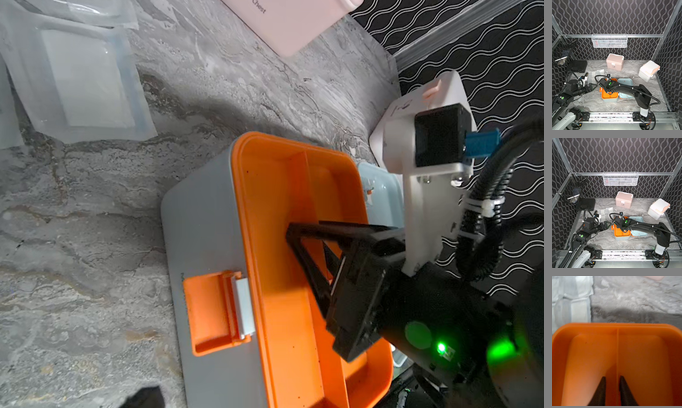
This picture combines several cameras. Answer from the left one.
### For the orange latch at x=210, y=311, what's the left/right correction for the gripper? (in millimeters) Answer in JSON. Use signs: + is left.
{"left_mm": 59}

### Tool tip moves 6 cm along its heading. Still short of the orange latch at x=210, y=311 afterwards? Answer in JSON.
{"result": true}

